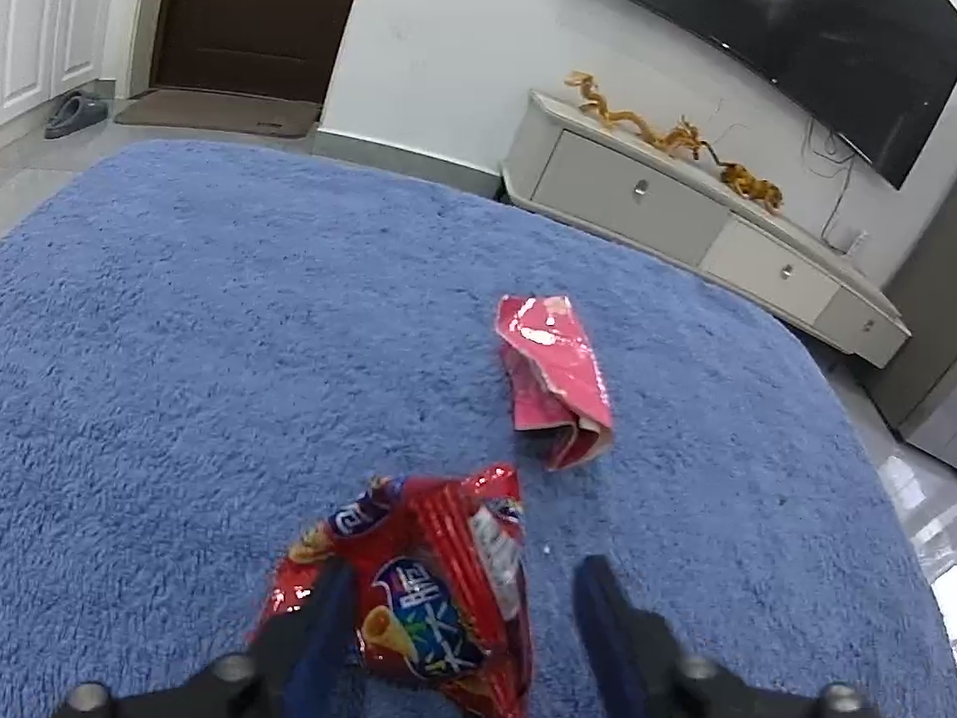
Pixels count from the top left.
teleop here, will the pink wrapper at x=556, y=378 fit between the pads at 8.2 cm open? yes
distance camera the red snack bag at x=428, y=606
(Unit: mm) 106 mm
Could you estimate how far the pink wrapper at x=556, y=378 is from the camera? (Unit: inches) 7.2 in
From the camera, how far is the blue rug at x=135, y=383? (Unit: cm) 16.3 cm
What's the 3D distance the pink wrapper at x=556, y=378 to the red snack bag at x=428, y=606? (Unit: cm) 10.2 cm
